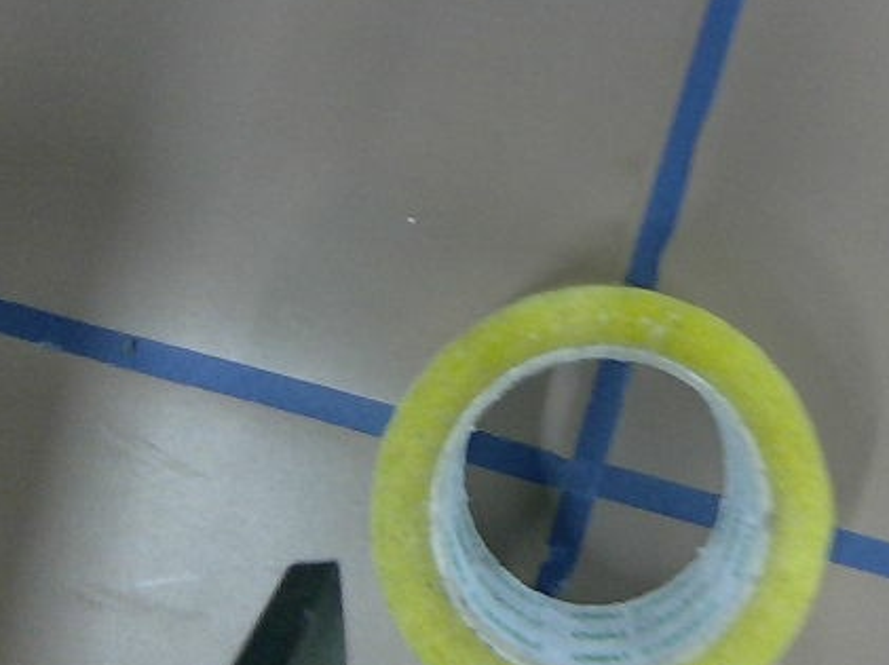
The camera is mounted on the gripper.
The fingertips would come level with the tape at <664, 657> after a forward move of 3 inches.
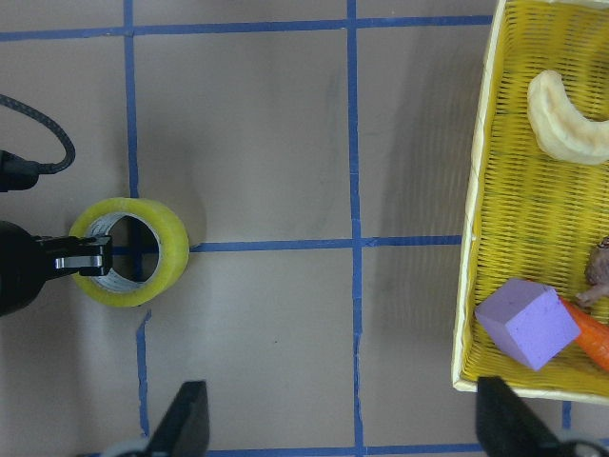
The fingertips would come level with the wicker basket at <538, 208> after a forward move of 13 inches.
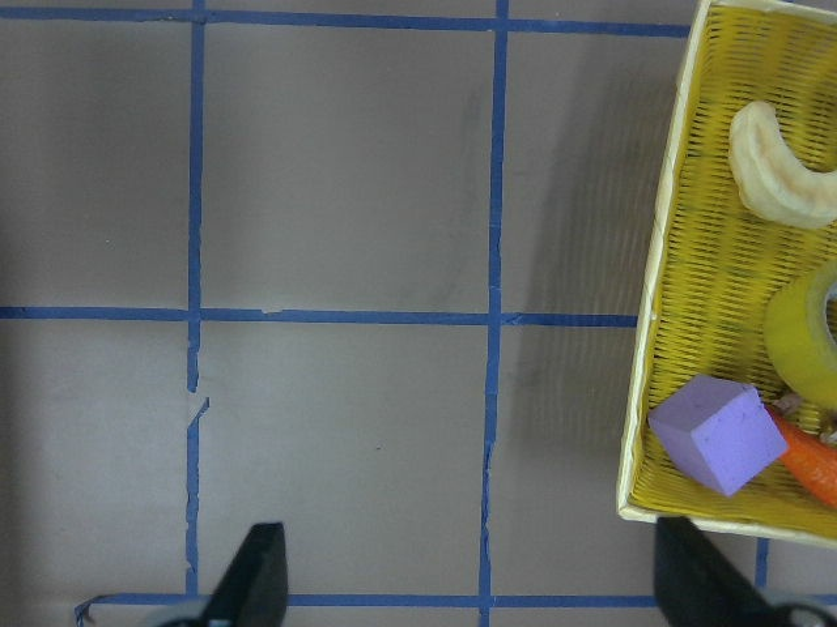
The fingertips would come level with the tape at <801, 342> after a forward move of 11 inches.
